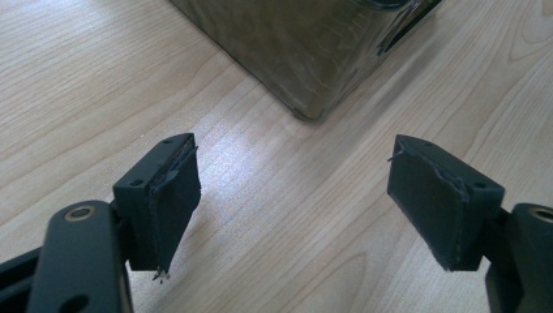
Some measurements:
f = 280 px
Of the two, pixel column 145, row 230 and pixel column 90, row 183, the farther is pixel column 90, row 183.
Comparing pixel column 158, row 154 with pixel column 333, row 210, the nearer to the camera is pixel column 158, row 154.
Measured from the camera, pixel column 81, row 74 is 141 millimetres away.
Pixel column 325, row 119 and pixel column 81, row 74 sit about 127 millimetres from each other.
